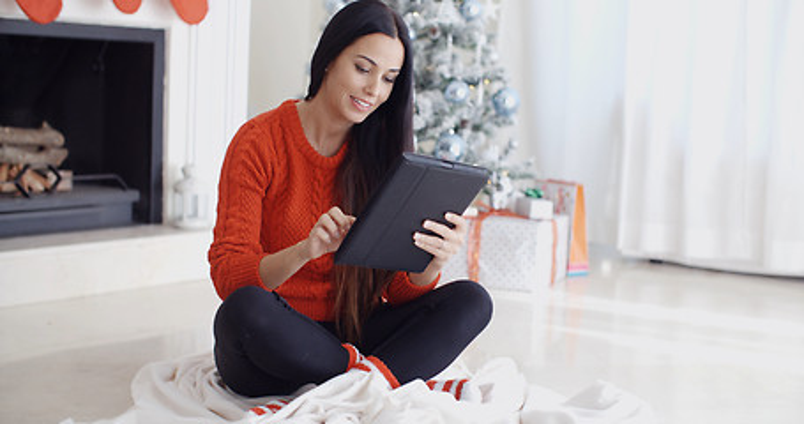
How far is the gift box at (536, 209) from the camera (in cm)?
336.5
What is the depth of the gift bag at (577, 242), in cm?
360.5
